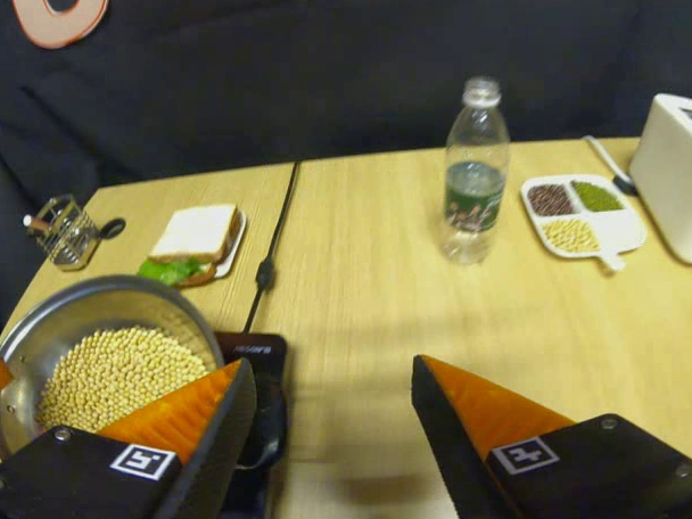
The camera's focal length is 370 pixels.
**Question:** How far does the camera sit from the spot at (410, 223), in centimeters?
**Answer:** 40.3 centimeters

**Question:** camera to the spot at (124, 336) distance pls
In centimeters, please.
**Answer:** 30.6 centimeters

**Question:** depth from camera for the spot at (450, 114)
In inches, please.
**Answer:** 17.6 inches

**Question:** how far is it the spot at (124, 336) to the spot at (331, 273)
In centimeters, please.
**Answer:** 22.4 centimeters

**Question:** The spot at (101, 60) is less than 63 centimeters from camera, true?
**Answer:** yep

